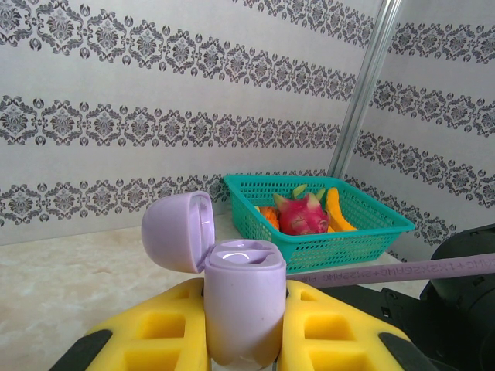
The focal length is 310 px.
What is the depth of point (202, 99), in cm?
58.0
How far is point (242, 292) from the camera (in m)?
0.07
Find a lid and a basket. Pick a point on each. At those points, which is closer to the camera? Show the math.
Lid: pixel (178, 227), depth ≈ 7.6 cm
Basket: pixel (306, 253), depth ≈ 53.3 cm
Comparison: 7.6 < 53.3
Closer: lid
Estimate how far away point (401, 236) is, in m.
0.77
